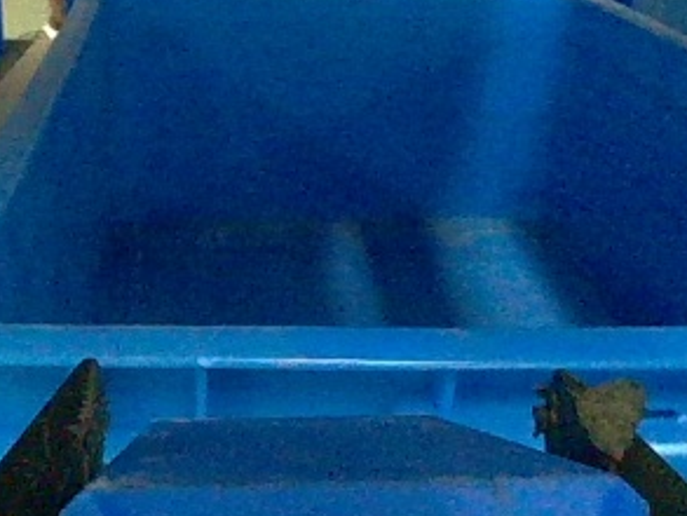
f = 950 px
| the large blue crate at (184, 350) observed depth | 19.1 cm |
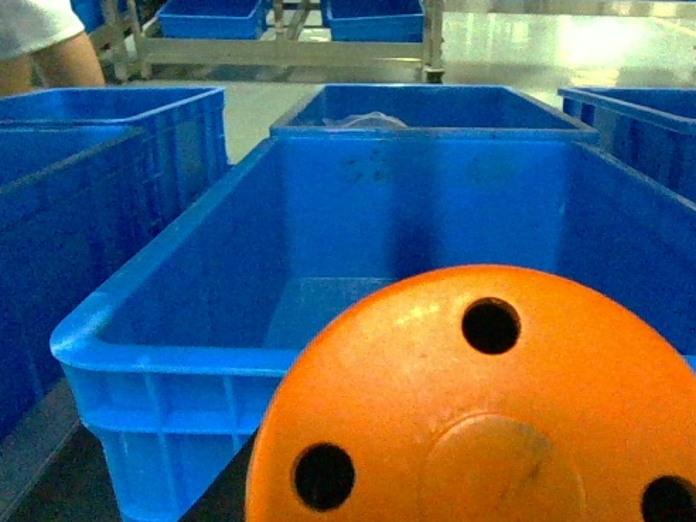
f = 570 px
| pixel (572, 219) observed depth | 56.5 cm |
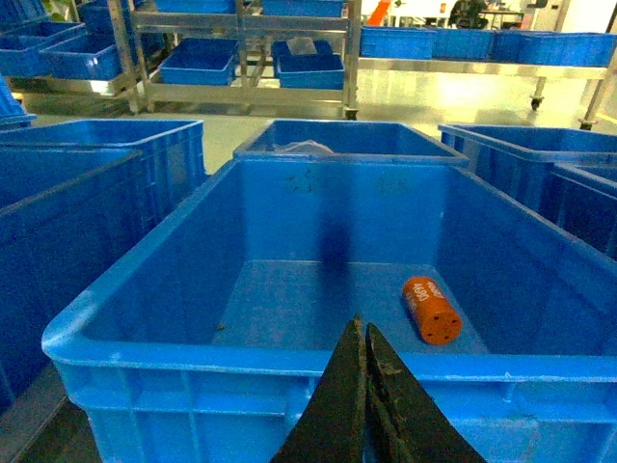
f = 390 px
| the orange cap at (431, 309) observed depth | 41.1 cm |
